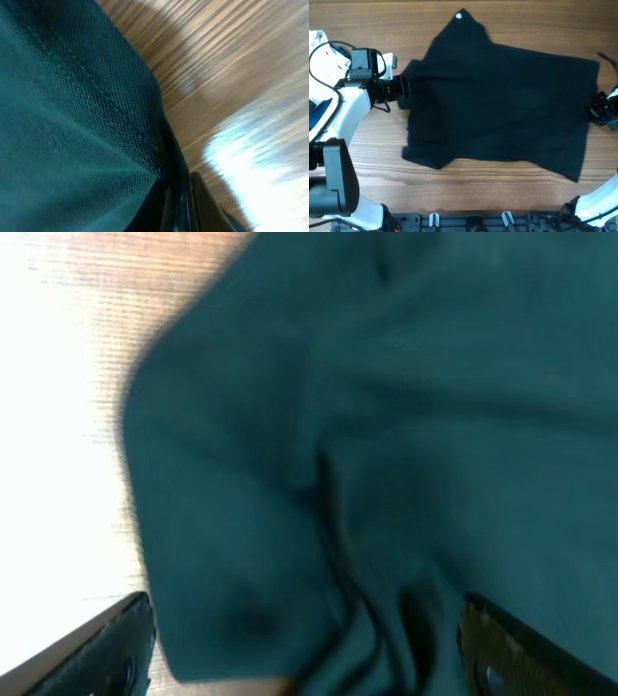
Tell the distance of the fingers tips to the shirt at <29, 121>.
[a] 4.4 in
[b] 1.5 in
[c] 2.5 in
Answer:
[c] 2.5 in
